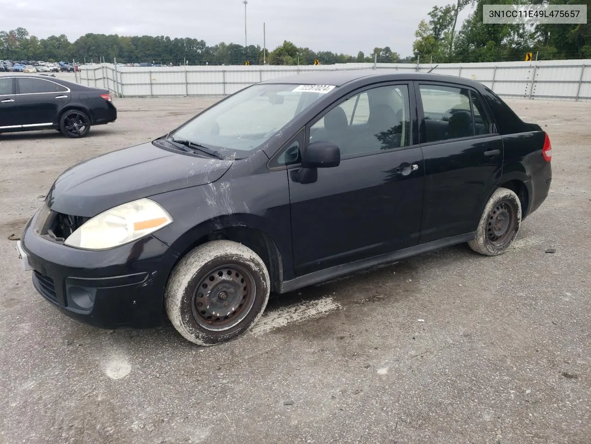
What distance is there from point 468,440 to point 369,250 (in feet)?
5.06

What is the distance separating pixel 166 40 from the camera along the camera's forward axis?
261 feet

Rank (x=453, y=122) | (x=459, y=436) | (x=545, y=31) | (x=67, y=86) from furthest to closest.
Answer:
(x=545, y=31), (x=67, y=86), (x=453, y=122), (x=459, y=436)

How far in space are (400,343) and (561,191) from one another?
5115 mm

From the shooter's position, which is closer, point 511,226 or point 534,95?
point 511,226

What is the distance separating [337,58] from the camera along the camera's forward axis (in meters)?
78.1

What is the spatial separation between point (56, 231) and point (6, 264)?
5.95ft

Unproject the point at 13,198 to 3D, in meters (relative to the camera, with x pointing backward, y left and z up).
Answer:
(-6.32, 3.83, 0.32)

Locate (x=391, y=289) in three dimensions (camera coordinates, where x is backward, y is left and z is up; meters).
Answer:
(-3.76, -0.78, -0.55)

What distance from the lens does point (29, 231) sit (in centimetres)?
301

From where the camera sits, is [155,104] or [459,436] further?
[155,104]

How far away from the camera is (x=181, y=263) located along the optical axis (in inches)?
108

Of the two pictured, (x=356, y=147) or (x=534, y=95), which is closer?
(x=356, y=147)

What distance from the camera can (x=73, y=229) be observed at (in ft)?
8.98

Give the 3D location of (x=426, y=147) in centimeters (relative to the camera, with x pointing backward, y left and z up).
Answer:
(-361, -102, 58)

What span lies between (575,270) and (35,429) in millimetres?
4205

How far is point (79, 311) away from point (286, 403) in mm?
1277

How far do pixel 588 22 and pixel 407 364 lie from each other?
50667 mm

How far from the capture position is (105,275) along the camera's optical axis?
8.26ft

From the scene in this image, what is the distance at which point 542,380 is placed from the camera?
2617 mm

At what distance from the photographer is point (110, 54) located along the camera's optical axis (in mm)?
69062

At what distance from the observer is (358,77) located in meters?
3.49

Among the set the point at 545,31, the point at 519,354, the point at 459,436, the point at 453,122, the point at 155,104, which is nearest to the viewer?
the point at 459,436
